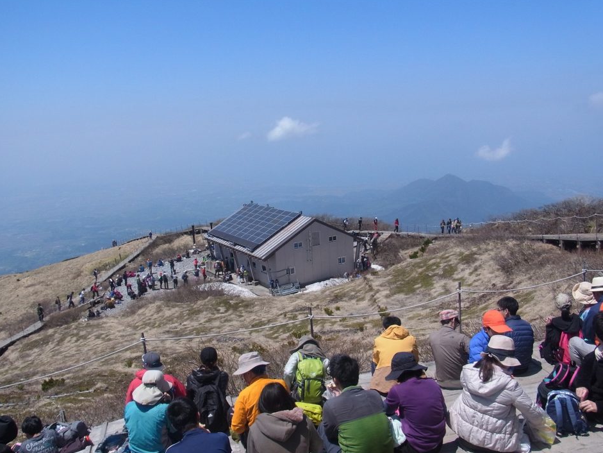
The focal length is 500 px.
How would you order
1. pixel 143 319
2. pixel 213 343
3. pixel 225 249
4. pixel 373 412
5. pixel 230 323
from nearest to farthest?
1. pixel 373 412
2. pixel 213 343
3. pixel 230 323
4. pixel 143 319
5. pixel 225 249

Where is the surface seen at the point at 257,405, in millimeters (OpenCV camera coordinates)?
(-536, 2172, 6034)

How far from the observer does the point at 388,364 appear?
7.46 m

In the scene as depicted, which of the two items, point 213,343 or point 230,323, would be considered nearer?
point 213,343

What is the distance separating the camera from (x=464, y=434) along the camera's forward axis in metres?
5.96

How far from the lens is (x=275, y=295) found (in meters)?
30.1

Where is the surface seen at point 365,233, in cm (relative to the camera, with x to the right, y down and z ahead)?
(535, 63, 4158)

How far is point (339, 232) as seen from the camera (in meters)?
33.7

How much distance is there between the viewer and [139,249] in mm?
48941

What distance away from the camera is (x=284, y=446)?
5.30m

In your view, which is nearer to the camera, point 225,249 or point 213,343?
point 213,343

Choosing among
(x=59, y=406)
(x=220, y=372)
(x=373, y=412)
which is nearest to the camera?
(x=373, y=412)

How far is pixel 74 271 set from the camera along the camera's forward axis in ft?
165

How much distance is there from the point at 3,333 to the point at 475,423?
37.9 m

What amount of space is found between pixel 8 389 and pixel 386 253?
1000 inches

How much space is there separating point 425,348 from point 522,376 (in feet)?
10.0

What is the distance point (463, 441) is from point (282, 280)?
25.2 metres

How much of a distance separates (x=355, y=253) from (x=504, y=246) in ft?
43.9

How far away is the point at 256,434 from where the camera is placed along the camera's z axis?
5.35 meters

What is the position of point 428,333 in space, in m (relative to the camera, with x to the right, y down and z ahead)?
(3.86, 3.25, 15.10)

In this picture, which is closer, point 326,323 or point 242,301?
point 326,323

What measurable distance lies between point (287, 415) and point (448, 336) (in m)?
3.56

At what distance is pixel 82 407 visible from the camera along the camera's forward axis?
12.8 metres
